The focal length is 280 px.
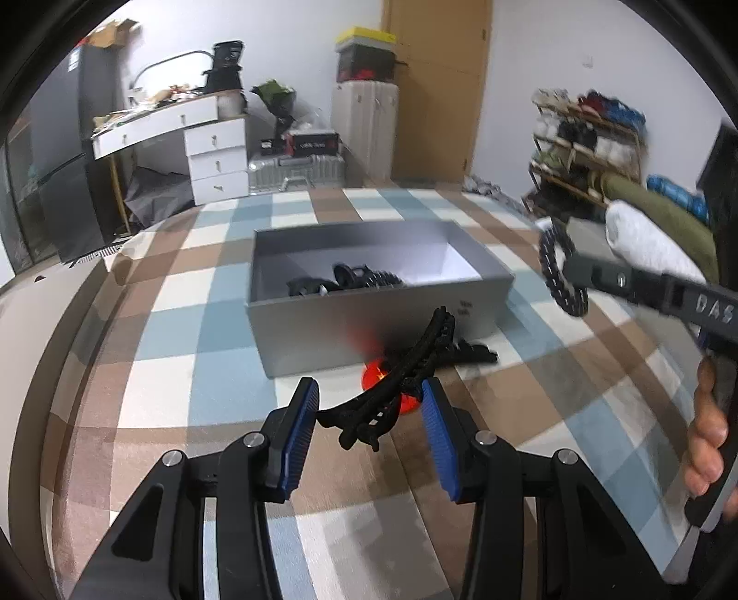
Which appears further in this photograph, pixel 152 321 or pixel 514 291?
pixel 514 291

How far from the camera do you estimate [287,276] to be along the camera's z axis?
234 millimetres

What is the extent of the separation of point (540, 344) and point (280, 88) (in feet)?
5.754

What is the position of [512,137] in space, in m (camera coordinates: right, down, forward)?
(1.043, -1.297, 1.577)

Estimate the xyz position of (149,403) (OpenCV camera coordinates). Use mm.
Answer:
(-157, 62, 150)

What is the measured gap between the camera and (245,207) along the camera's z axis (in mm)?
408

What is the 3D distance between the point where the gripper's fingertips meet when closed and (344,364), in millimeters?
65

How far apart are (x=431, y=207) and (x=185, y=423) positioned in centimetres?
46.2

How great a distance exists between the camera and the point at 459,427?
8.5cm

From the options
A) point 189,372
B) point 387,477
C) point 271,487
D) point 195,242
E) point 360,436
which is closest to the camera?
point 271,487

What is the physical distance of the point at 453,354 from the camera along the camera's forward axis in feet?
0.626

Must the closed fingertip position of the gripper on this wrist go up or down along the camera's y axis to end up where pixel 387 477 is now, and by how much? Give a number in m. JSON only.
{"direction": "down", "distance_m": 0.054}

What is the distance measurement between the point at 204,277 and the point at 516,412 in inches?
12.27

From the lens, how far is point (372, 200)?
1.491ft

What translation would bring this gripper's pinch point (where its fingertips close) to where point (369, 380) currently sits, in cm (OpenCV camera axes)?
(0.0, 0.7, 4.9)

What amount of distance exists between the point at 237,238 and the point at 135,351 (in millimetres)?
198

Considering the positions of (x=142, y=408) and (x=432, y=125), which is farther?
(x=432, y=125)

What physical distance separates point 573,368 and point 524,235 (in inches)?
11.62

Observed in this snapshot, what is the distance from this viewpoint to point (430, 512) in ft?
0.405

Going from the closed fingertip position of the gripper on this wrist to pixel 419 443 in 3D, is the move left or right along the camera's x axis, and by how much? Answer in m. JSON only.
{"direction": "right", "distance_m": 0.030}

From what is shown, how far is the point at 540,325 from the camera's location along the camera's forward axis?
0.246 meters

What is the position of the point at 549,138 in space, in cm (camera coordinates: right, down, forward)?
(94.9, -93.3, 105.9)

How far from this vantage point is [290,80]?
1.291 meters

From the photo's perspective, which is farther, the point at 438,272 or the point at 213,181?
the point at 213,181

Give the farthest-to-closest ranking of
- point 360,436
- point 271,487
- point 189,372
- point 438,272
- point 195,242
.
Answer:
point 195,242
point 438,272
point 189,372
point 360,436
point 271,487

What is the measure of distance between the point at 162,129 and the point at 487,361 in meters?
1.692

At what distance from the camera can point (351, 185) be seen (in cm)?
148.4
